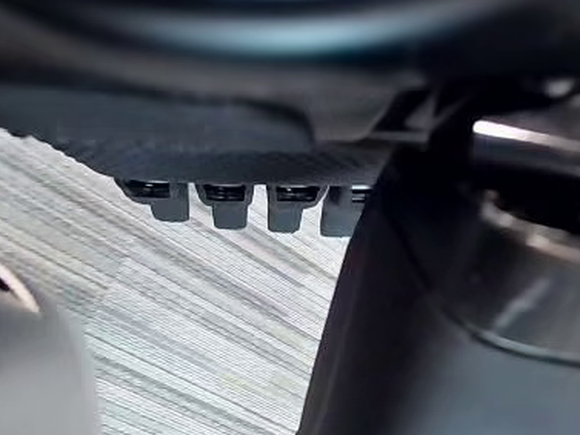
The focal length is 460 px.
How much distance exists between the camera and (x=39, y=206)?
50.8cm

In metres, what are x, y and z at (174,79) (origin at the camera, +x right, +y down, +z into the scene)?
(-0.012, -0.014, 0.051)

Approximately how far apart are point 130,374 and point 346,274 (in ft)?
1.706

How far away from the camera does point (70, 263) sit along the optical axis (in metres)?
0.508

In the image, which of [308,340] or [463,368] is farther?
[308,340]

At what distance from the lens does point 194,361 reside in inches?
21.39

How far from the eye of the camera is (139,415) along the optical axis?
0.503m

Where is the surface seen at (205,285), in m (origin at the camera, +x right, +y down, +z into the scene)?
(-0.108, 0.086, 0.569)

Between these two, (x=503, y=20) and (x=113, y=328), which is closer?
(x=503, y=20)

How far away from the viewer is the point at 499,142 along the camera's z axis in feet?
0.157

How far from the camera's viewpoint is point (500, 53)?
48 millimetres

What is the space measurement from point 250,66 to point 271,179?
0.109 ft

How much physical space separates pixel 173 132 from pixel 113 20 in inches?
0.60

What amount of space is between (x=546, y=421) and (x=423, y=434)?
0.012 m

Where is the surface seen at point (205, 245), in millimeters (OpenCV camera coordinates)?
(-109, 36, 580)

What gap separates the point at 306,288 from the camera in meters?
0.627

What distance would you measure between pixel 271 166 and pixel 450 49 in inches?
1.33

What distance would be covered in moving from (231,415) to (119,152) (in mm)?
548

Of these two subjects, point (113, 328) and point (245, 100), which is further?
point (113, 328)

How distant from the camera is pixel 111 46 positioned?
0.049m

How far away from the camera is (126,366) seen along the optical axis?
1.673 feet
